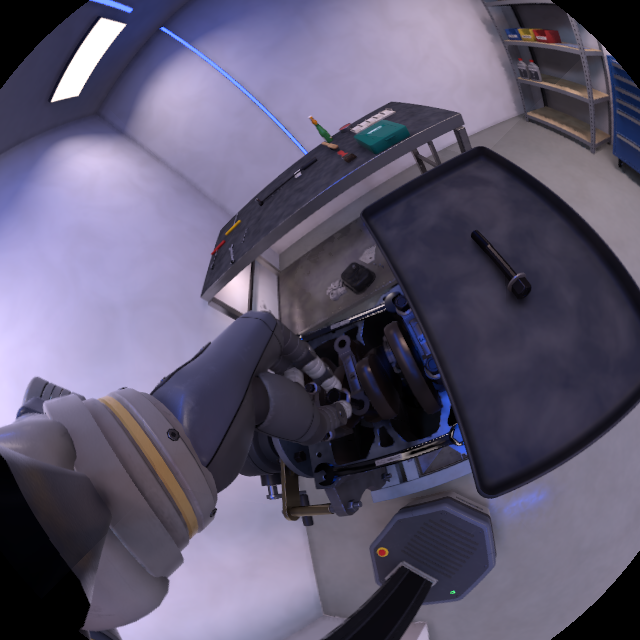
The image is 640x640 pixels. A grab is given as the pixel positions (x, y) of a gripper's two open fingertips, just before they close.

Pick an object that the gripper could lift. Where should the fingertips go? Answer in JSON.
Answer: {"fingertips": [[507, 273], [532, 309]]}

